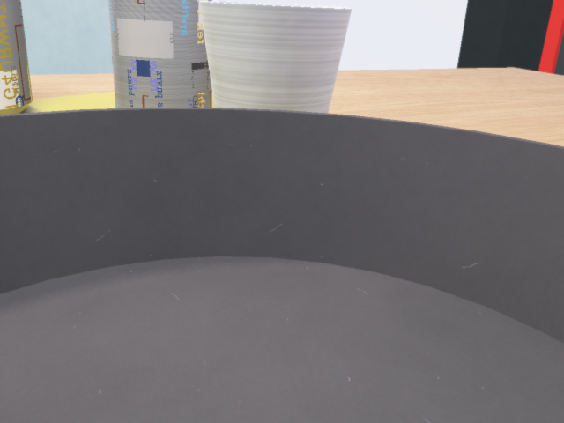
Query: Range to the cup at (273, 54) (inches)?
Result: 9.6 inches, roughly.
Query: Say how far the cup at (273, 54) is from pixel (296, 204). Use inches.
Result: 4.0 inches or so.
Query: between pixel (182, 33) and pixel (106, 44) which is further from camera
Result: Pixel (106, 44), I'd say.
